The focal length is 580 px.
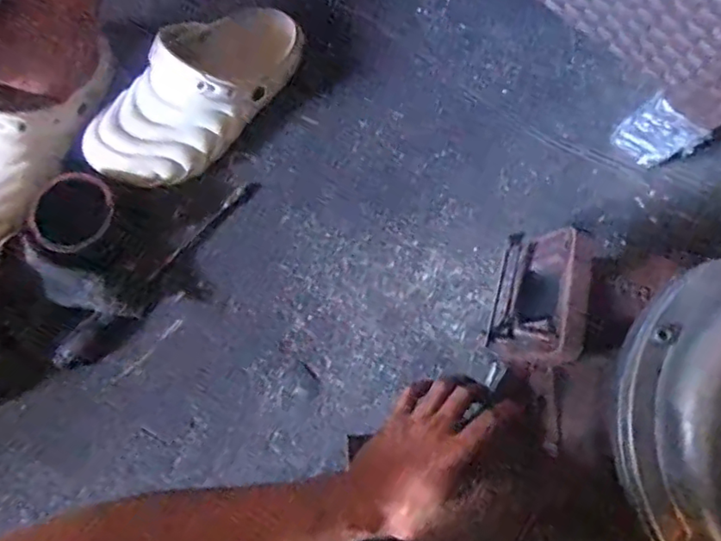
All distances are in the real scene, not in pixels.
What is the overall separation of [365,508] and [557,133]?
45.0 centimetres

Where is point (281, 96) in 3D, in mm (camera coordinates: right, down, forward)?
(-87, -195, 636)

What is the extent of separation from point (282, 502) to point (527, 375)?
8.97 inches

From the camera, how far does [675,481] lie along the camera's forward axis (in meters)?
0.355

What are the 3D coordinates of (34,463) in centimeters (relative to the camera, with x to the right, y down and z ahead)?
(-31.9, 18.7, 60.1)

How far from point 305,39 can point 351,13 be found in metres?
0.060

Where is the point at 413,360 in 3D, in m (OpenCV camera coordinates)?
(0.057, 0.093, 0.620)

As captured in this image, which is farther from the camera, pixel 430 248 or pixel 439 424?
pixel 430 248

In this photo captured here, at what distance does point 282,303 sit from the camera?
62.9 centimetres

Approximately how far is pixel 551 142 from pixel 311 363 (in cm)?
36.6

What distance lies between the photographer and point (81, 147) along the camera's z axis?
1.952ft

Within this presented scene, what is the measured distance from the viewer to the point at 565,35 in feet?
2.158

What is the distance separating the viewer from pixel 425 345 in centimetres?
62.2

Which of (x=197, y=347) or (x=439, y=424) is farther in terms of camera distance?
(x=197, y=347)

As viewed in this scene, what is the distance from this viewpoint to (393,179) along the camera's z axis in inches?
25.35

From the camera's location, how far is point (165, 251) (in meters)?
0.623

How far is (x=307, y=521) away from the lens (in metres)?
0.454

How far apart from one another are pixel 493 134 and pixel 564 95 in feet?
0.322

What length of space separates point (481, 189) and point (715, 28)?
27.5 centimetres

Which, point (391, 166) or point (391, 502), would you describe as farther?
point (391, 166)

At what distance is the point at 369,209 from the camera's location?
64.3 centimetres
